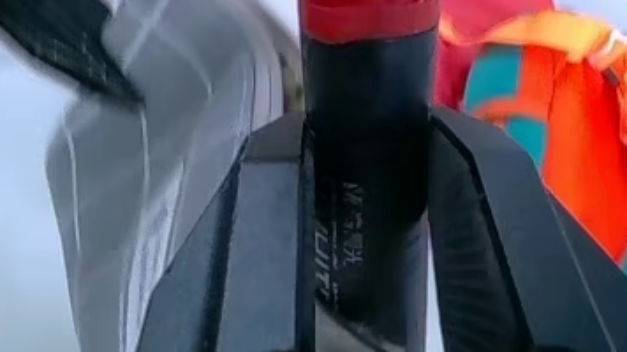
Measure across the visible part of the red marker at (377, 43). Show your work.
Actual size ≈ 1.7 cm
Edge pixels: (303, 42), (433, 44)
Size in the image = sqrt((433 - 303)^2 + (44 - 42)^2) = 130 px
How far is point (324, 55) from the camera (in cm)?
8.9
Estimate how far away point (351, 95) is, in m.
0.089
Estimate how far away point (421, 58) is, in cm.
9.0
